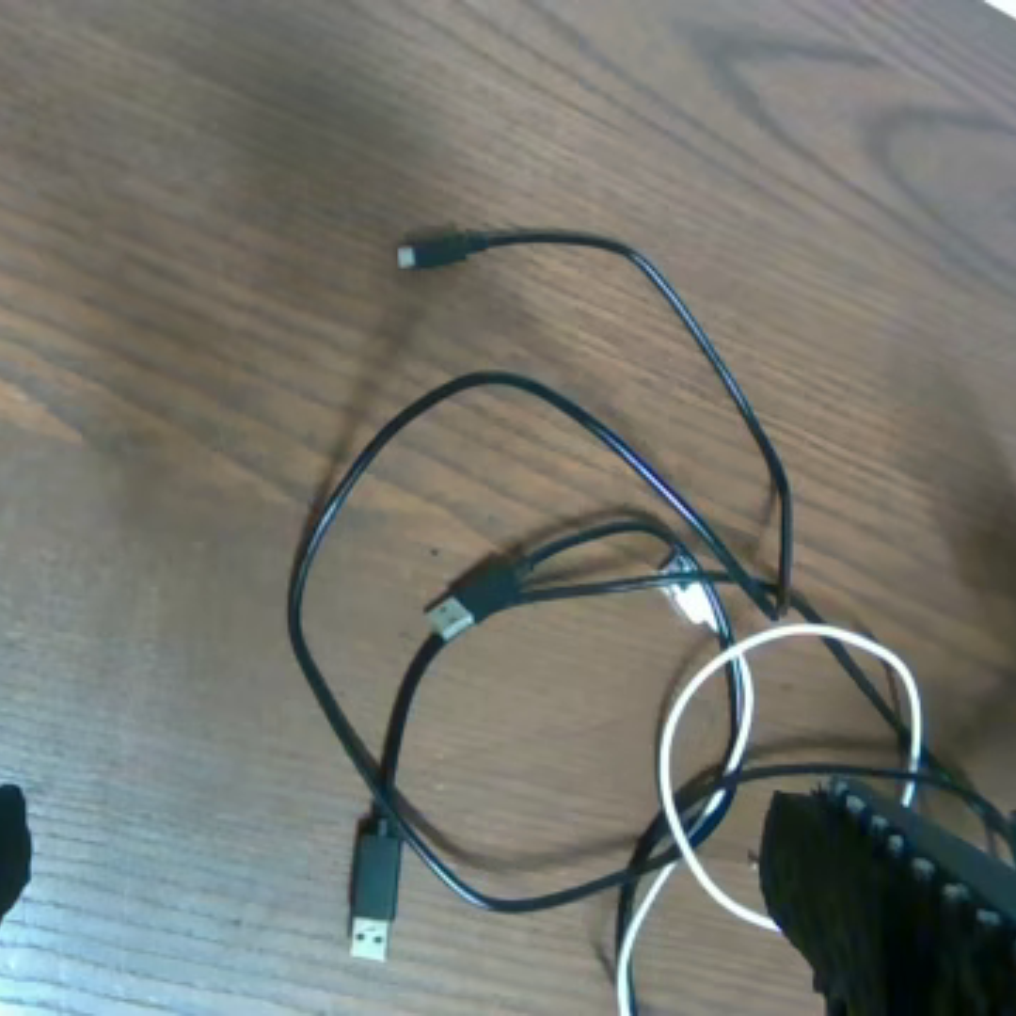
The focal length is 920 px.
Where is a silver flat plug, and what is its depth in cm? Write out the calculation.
Pixel: (376, 901)
Edge pixels: (366, 957), (381, 817)
Size in the image = √((381 - 366)² + (957 - 817)²) = 141 px
Real size ≈ 4.7 cm
Distance from the camera = focal length × real size / size in the image = 920 × 4.7 / 141 = 30.7 cm
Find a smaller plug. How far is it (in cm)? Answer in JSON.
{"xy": [419, 258], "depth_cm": 34.4}
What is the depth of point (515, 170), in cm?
36.4
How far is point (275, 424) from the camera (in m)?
0.32
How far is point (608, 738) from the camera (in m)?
0.35
